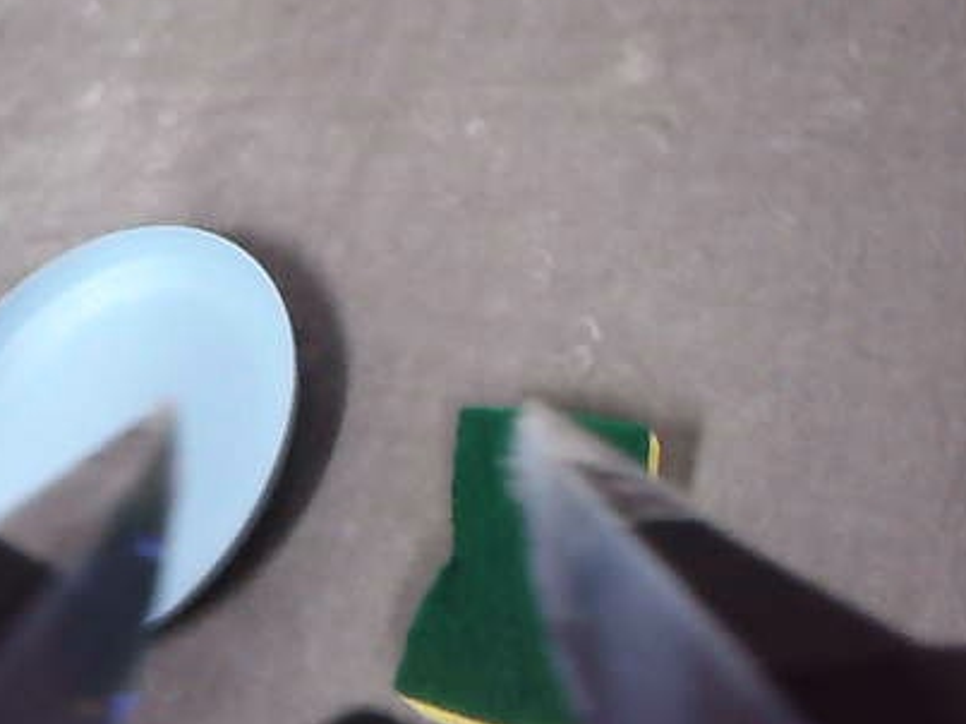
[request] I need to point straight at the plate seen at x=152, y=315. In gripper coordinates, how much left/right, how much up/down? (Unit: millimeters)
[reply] Shift 92 millimeters left and 150 millimeters down.
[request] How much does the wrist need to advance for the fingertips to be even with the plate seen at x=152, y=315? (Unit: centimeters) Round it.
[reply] Roughly 34 centimeters.
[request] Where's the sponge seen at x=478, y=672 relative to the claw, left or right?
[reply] For the sponge seen at x=478, y=672, it's right.
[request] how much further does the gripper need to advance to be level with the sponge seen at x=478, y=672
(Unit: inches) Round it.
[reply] 6 inches more.
